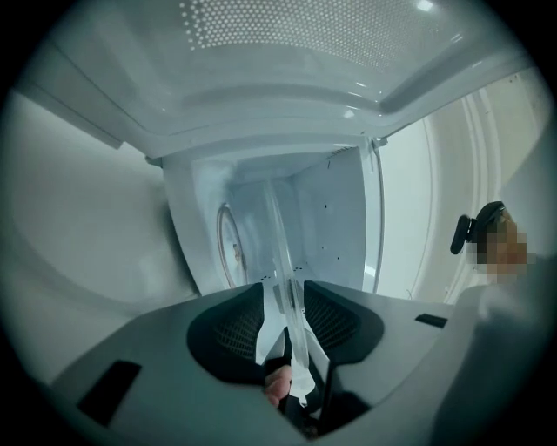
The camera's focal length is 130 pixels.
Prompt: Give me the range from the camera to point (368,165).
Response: approximately 12.9cm

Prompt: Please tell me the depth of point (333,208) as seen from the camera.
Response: approximately 20.2cm

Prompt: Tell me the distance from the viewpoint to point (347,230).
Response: approximately 17.8cm

